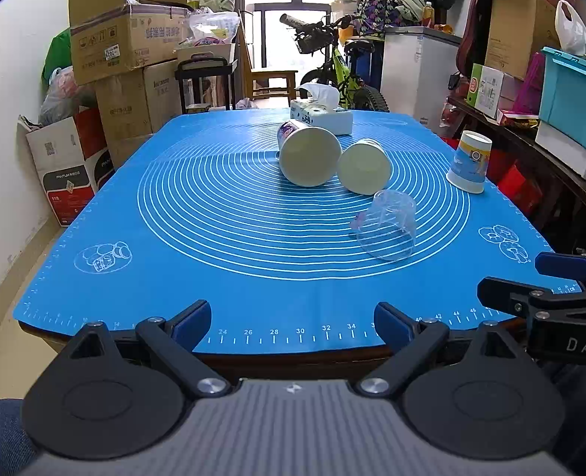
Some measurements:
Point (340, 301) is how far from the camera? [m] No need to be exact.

0.22 m.

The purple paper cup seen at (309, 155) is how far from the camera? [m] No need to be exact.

0.34 m.

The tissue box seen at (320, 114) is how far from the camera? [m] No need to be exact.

0.49 m.

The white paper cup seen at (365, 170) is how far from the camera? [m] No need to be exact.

0.33 m.

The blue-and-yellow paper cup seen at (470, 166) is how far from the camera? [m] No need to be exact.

0.35 m.

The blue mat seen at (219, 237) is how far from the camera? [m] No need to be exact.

0.28 m.

